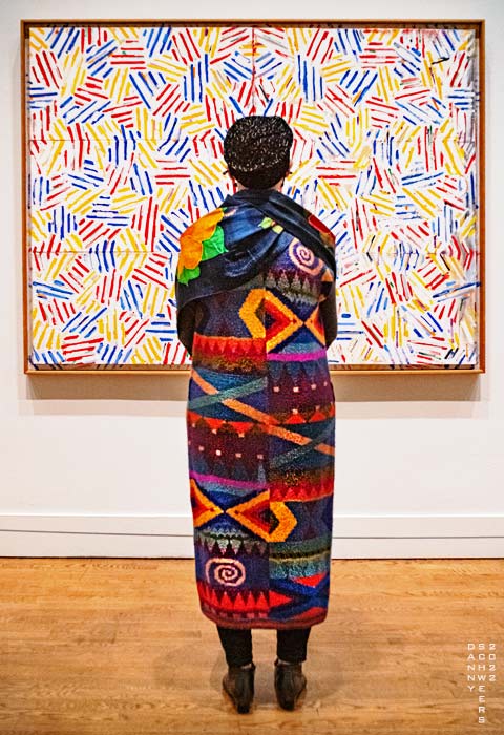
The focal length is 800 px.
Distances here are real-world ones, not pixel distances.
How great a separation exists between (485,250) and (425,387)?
60 cm

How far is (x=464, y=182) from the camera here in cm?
312

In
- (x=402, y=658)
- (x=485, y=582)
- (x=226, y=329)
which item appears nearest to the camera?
(x=226, y=329)

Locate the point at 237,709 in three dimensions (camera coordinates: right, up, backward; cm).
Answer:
(-3, -82, -190)

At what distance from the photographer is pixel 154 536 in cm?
318

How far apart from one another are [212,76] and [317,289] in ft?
5.09

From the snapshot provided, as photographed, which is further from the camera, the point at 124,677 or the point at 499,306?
the point at 499,306

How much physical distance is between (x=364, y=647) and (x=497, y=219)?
1782 millimetres

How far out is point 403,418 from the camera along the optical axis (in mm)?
3195

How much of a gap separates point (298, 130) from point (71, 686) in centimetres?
212

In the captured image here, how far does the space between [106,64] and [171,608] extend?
205 cm

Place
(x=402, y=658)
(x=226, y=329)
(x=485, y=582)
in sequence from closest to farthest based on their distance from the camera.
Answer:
1. (x=226, y=329)
2. (x=402, y=658)
3. (x=485, y=582)

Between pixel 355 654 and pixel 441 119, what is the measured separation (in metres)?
2.02

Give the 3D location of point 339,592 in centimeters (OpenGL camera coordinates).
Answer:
(31, -78, -278)

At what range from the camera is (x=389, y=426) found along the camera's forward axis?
3.20 meters

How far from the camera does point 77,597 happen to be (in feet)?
8.89

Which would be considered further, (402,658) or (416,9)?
(416,9)

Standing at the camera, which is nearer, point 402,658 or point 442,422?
point 402,658

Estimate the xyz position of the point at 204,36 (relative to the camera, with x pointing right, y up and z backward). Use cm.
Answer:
(-18, 128, -307)

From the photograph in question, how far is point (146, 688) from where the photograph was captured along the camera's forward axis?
2.02m

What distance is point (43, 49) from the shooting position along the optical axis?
3090mm

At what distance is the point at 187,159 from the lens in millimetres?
3100

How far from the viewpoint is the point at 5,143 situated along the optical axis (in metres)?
3.17
